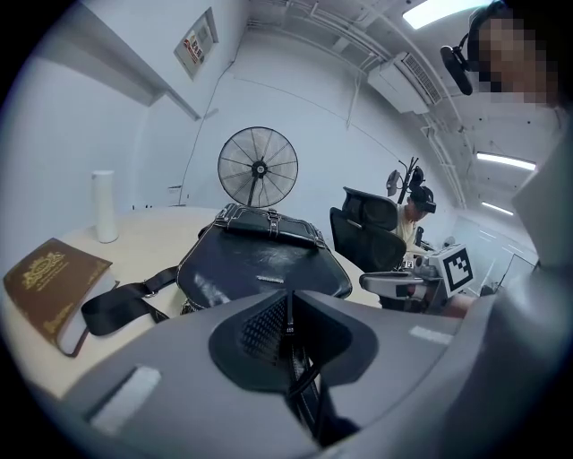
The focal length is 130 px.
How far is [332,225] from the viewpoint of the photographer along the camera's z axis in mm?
893

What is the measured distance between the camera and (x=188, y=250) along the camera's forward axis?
11.78 inches

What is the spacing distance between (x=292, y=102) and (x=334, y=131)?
657 mm

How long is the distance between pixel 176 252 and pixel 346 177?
6.636 feet

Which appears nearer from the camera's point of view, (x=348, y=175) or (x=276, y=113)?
(x=276, y=113)

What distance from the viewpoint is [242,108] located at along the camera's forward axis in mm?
1176

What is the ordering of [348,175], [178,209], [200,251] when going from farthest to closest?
[348,175], [178,209], [200,251]

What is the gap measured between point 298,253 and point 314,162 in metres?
1.645

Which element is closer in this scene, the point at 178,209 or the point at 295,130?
the point at 178,209

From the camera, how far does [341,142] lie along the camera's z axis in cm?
160.6

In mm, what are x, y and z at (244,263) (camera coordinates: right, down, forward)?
(-63, 54, 191)

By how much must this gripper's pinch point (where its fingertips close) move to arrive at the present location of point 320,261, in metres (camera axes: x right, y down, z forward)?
(0.052, 0.009, 0.124)

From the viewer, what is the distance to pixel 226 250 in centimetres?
19.8

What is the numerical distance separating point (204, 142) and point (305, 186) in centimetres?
128.5

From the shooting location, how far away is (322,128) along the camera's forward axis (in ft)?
4.873

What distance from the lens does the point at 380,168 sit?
6.181ft

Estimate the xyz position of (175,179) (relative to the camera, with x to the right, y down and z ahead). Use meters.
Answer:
(-1.077, -0.457, 1.050)

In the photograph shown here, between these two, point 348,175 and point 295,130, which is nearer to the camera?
point 295,130

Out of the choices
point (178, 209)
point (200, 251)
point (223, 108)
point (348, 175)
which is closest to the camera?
point (200, 251)

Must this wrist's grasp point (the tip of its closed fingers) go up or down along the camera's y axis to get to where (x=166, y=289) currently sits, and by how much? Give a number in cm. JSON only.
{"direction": "down", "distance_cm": 5.5}

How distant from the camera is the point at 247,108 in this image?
1190 mm

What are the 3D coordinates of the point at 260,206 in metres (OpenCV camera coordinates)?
(-0.281, -0.210, 1.368)

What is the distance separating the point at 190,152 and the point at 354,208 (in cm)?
155.5

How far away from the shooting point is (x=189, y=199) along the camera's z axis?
4.175ft

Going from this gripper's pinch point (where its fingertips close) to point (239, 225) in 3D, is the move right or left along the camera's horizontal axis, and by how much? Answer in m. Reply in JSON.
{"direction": "left", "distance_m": 0.100}

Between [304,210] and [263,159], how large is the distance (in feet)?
2.805

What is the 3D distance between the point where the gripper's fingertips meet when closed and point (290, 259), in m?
0.116
